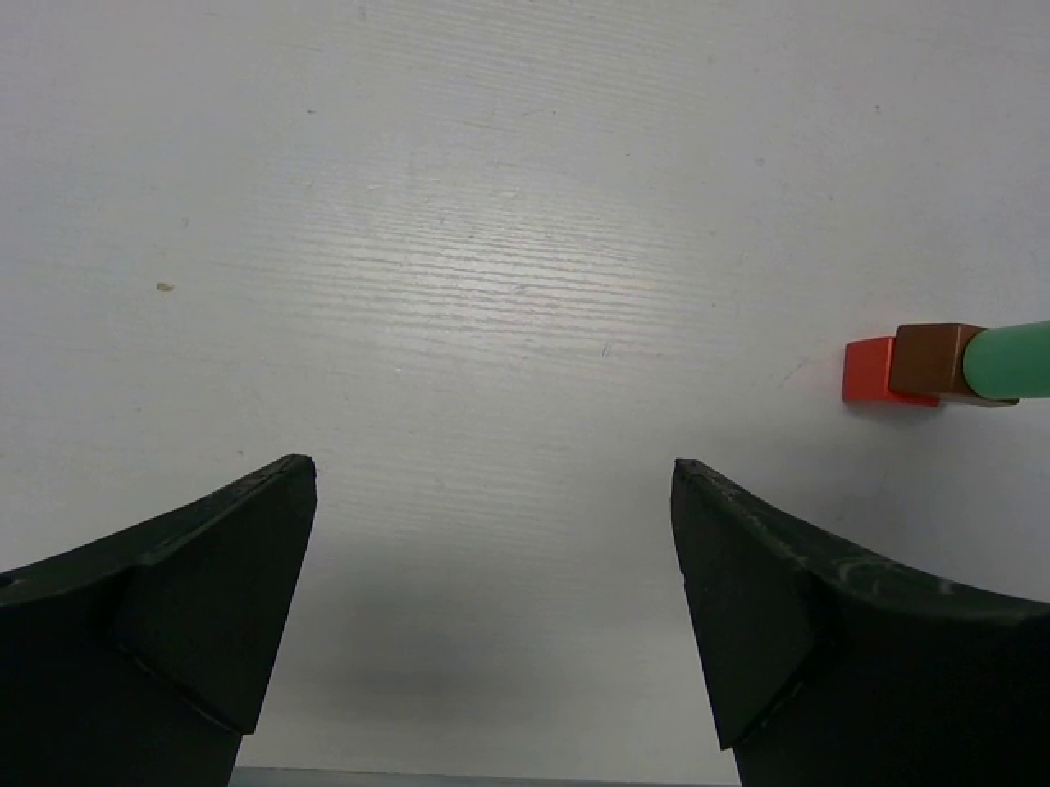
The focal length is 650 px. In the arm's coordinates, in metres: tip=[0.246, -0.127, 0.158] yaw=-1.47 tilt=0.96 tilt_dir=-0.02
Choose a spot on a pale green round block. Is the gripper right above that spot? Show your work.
Pale green round block: at (1008, 359)
Where the gripper would land: (450, 455)
Error right in the image: about 0.207 m
Error up in the image: about 0.036 m
Image right, in the arm's axes = (cos(yaw), sin(yaw)) = (cos(-1.47), sin(-1.47)) = (0.101, -0.995)
Image up, in the arm's axes = (-sin(yaw), cos(yaw)) = (0.995, 0.101)
Move = error right * image right + error up * image up = 0.207 * (0.101, -0.995) + 0.036 * (0.995, 0.101) = (0.057, -0.202) m
New position = tip + move = (0.246, -0.127) + (0.057, -0.202) = (0.303, -0.329) m
Distance to move = sqrt(0.057^2 + (-0.202)^2) = 0.210 m
Lined up (within 0.02 m)? 0.210 >= 0.02, so no
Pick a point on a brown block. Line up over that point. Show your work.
Brown block: at (927, 348)
Where the gripper would land: (450, 455)
Error right in the image: about 0.201 m
Error up in the image: about 0.045 m
Image right, in the arm's axes = (cos(yaw), sin(yaw)) = (cos(-1.47), sin(-1.47)) = (0.101, -0.995)
Image up, in the arm's axes = (-sin(yaw), cos(yaw)) = (0.995, 0.101)
Move = error right * image right + error up * image up = 0.201 * (0.101, -0.995) + 0.045 * (0.995, 0.101) = (0.065, -0.195) m
New position = tip + move = (0.246, -0.127) + (0.065, -0.195) = (0.311, -0.322) m
Distance to move = sqrt(0.065^2 + (-0.195)^2) = 0.206 m
Lined up to begin with (within 0.02 m)? 0.206 >= 0.02, so no
